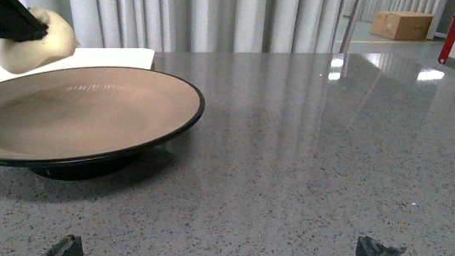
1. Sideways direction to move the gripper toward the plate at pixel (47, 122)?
left
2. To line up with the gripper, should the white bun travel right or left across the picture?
right
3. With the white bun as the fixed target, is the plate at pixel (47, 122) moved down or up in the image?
up
